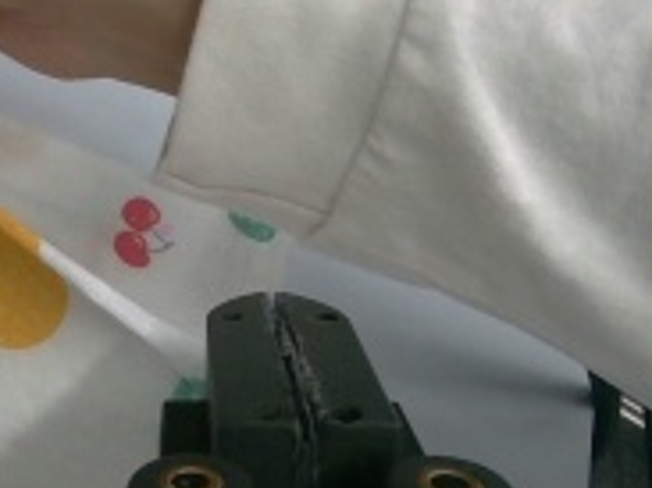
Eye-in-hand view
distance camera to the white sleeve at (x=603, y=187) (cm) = 18.4
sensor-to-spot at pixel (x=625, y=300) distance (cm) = 19.0
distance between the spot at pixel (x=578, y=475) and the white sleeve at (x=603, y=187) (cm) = 15.1
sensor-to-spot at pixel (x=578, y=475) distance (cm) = 29.5
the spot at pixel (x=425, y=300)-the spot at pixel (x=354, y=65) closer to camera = spot at pixel (x=354, y=65)
